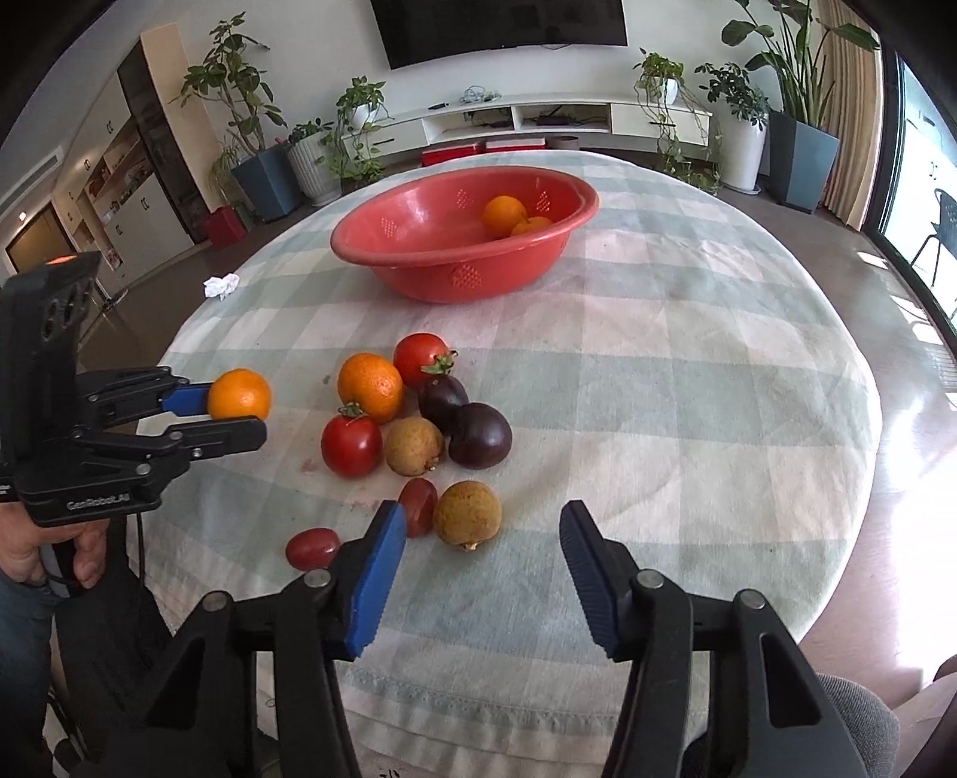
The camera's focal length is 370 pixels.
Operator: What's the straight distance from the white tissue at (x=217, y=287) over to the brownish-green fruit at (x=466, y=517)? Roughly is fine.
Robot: 440mm
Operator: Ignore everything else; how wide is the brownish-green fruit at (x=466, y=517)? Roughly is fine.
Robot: 29mm
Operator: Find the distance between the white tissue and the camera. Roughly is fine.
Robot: 356mm
